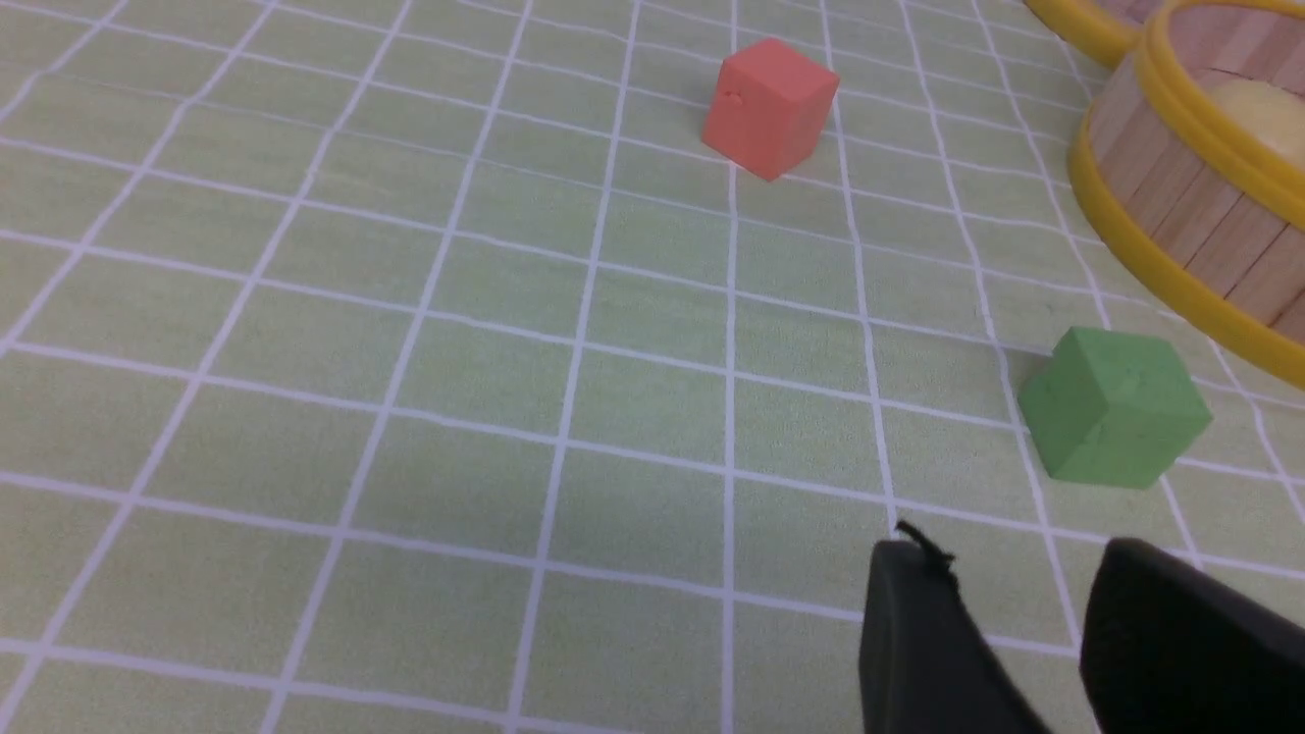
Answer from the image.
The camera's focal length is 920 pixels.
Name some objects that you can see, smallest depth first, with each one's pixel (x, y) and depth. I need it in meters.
green cube: [1107, 408], 0.265 m
red cube: [771, 105], 0.346 m
round wooden basket: [1207, 216], 0.350 m

